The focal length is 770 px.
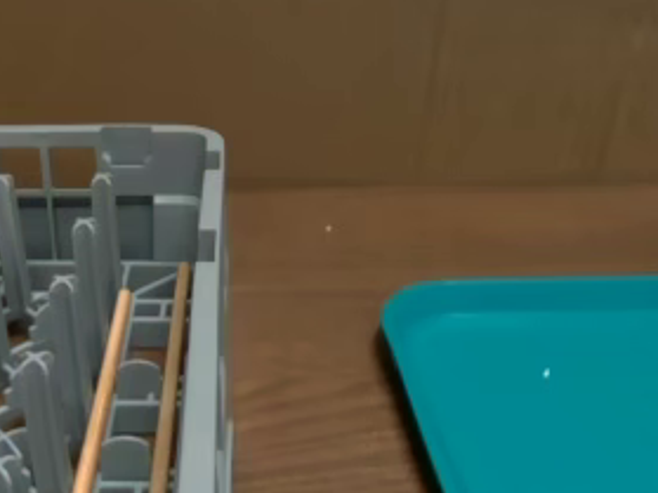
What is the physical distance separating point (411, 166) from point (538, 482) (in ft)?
1.099

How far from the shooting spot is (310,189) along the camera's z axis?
24.58 inches

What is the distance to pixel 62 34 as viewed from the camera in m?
0.545

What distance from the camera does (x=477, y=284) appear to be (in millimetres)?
469

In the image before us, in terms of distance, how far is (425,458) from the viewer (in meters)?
0.358

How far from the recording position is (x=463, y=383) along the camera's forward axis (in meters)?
0.404

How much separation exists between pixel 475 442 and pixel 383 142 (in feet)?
1.019

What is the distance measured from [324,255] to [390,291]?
5.9 centimetres

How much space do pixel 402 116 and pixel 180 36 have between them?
0.180 metres

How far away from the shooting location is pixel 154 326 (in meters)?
0.400

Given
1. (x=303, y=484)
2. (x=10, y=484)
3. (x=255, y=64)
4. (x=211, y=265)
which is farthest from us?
(x=255, y=64)

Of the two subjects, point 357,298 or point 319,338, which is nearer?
point 319,338

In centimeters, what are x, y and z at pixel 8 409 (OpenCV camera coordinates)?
(-14.7, 7.5, 33.0)

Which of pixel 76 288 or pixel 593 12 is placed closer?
pixel 76 288

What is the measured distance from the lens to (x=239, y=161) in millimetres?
613

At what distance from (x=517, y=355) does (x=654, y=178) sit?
1.022 ft

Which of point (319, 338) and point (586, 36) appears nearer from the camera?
point (319, 338)

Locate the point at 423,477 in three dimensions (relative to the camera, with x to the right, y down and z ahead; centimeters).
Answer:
(4.0, 10.2, 34.6)

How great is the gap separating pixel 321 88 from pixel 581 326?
0.844 feet

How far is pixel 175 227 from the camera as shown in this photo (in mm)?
446

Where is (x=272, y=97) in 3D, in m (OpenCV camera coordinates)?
(-0.045, -0.112, 0.592)

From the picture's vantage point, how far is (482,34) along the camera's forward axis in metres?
0.597

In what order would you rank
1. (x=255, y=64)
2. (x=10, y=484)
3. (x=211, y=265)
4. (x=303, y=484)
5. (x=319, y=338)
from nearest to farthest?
1. (x=10, y=484)
2. (x=211, y=265)
3. (x=303, y=484)
4. (x=319, y=338)
5. (x=255, y=64)
